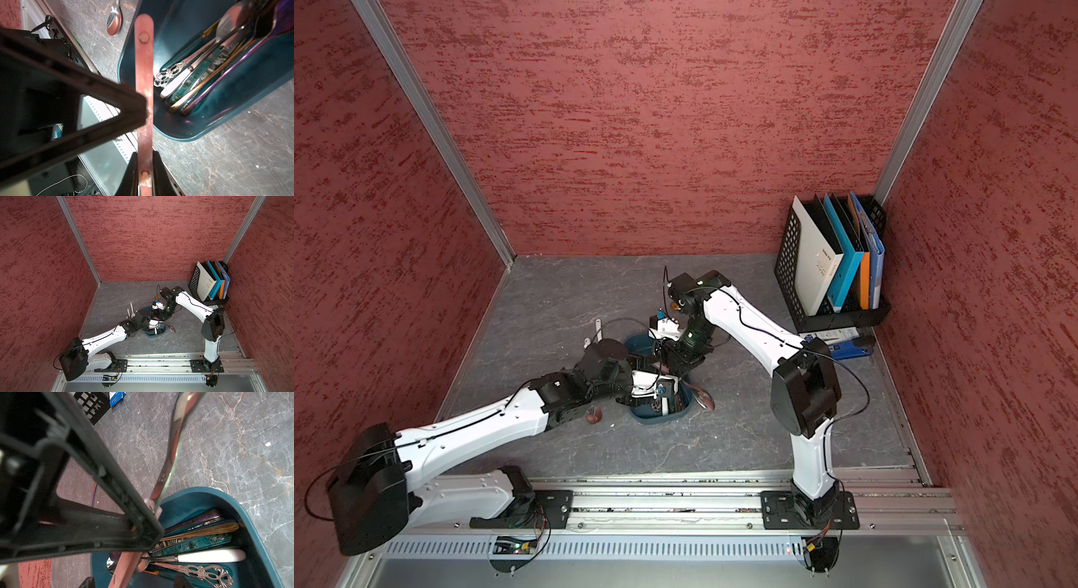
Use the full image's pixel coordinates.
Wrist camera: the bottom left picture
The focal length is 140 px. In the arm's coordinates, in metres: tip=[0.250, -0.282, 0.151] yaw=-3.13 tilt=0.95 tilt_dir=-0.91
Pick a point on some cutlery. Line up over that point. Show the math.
Cutlery: at (210, 555)
Going straight down, the gripper lands at: (135, 583)
Error right in the picture ≈ 0.021 m
Error up in the picture ≈ 0.008 m
Picture right, in the arm's axes = (cos(yaw), sin(yaw)) = (cos(-3.13), sin(-3.13)) = (-1.000, -0.012)
Picture up, in the arm's axes = (-sin(yaw), cos(yaw)) = (0.012, -1.000)
Move = error right × picture right + error up × picture up = 0.021 × (-1.000, -0.012) + 0.008 × (0.012, -1.000) = (-0.021, -0.008) m
Target = tip + move = (0.250, -0.282) + (-0.021, -0.008) = (0.229, -0.290) m
Length of the move = √((-0.021)² + (-0.008)²) = 0.022 m
Lined up to begin with (within 0.02 m)? 0.022 ≥ 0.02, so no
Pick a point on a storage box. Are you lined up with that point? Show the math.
Storage box: at (190, 502)
Going straight down, the gripper lands at: (135, 583)
Error right in the picture ≈ 0.010 m
Error up in the picture ≈ 0.072 m
Picture right, in the arm's axes = (cos(yaw), sin(yaw)) = (cos(-3.13), sin(-3.13)) = (-1.000, -0.012)
Picture up, in the arm's axes = (-sin(yaw), cos(yaw)) = (0.012, -1.000)
Move = error right × picture right + error up × picture up = 0.010 × (-1.000, -0.012) + 0.072 × (0.012, -1.000) = (-0.009, -0.072) m
Target = tip + move = (0.250, -0.282) + (-0.009, -0.072) = (0.241, -0.354) m
Length of the move = √((-0.009)² + (-0.072)²) = 0.073 m
Lined up (within 0.02 m)? 0.073 ≥ 0.02, so no
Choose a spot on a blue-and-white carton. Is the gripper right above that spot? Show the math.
Blue-and-white carton: at (117, 393)
Going straight down, the gripper lands at: (135, 583)
Error right in the picture ≈ -0.153 m
Error up in the picture ≈ 0.381 m
Picture right, in the arm's axes = (cos(yaw), sin(yaw)) = (cos(-3.13), sin(-3.13)) = (-1.000, -0.012)
Picture up, in the arm's axes = (-sin(yaw), cos(yaw)) = (0.012, -1.000)
Move = error right × picture right + error up × picture up = -0.153 × (-1.000, -0.012) + 0.381 × (0.012, -1.000) = (0.158, -0.379) m
Target = tip + move = (0.250, -0.282) + (0.158, -0.379) = (0.408, -0.661) m
Length of the move = √(0.158² + (-0.379)²) = 0.411 m
Lined up (within 0.02 m)? 0.411 ≥ 0.02, so no
